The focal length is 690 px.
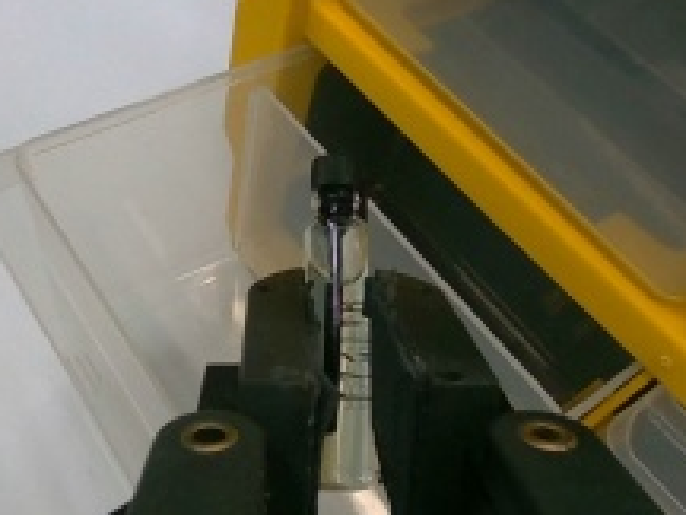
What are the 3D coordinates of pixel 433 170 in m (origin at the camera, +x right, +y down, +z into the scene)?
(0.023, -0.023, 0.184)

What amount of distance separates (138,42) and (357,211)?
29.1 centimetres

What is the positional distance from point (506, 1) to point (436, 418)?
0.334 feet

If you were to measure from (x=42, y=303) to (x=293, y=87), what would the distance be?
0.095m

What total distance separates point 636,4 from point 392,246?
0.070 meters

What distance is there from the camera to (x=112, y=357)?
0.416 feet

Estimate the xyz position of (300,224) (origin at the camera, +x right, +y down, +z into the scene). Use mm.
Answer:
(-13, -9, 200)

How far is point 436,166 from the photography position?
181 millimetres

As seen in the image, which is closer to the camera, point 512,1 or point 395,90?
point 512,1

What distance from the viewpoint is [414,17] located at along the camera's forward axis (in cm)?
16.5

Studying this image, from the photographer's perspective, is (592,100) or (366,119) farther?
(366,119)

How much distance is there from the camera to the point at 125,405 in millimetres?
124

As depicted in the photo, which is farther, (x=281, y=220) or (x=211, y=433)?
(x=281, y=220)

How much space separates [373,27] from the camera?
176 millimetres

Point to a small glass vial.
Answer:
(335, 246)

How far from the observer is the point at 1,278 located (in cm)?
24.7

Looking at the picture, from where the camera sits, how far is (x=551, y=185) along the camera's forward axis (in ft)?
0.498

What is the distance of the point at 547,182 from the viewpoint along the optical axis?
0.152m
